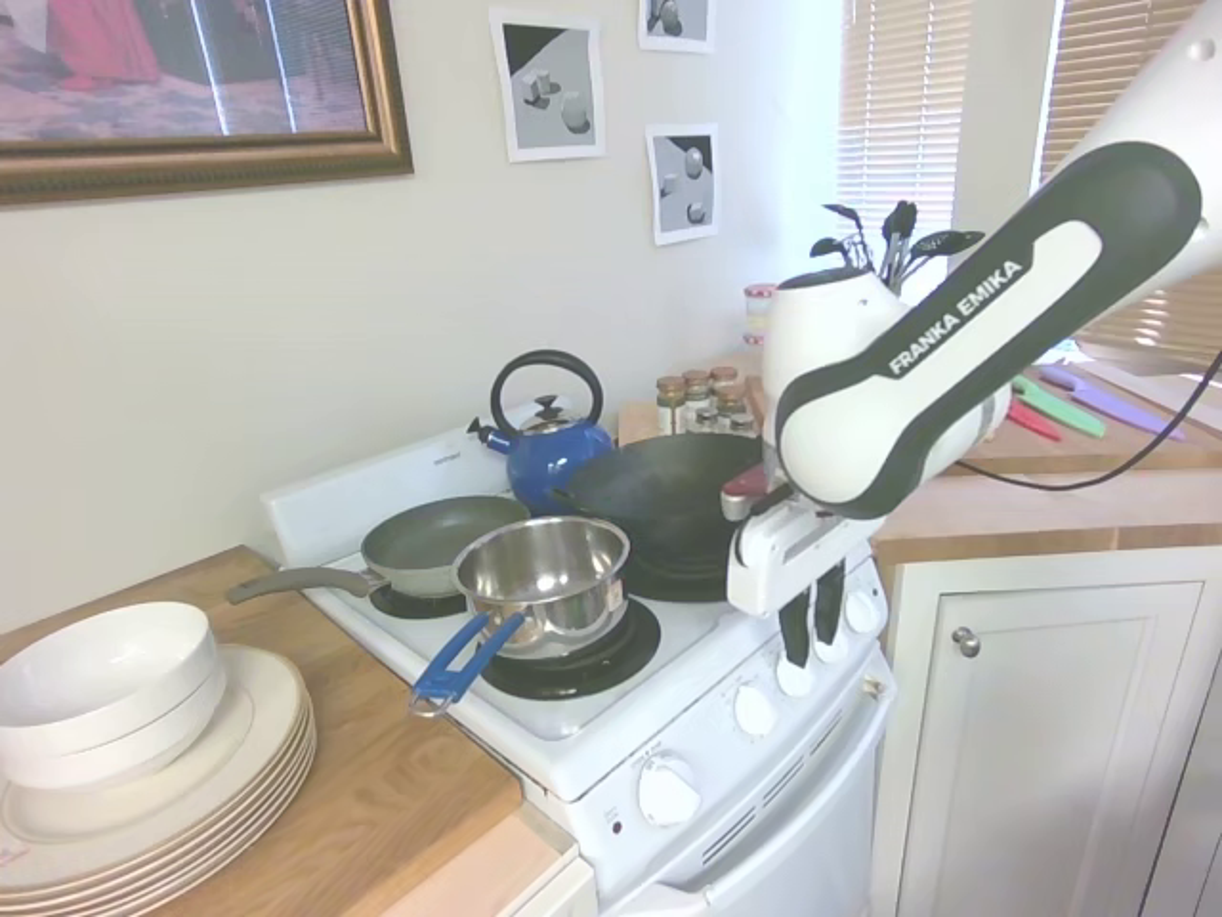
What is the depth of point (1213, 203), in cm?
32.2
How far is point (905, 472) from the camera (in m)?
0.433
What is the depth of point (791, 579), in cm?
60.9
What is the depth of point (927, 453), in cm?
43.4
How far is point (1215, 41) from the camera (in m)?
0.319
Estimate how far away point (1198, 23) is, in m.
0.331
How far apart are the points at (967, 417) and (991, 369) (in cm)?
9.7
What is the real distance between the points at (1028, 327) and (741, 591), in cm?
30.3
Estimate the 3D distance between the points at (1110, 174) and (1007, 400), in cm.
19.9
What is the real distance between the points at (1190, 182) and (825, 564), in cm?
38.7
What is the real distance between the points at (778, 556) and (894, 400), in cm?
20.2
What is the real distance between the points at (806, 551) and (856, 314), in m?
0.198
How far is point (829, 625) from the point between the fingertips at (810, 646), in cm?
2.7
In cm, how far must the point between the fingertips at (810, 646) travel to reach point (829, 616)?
3.6
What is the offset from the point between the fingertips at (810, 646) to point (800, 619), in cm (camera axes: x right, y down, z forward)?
-2.1, -3.5, -4.7
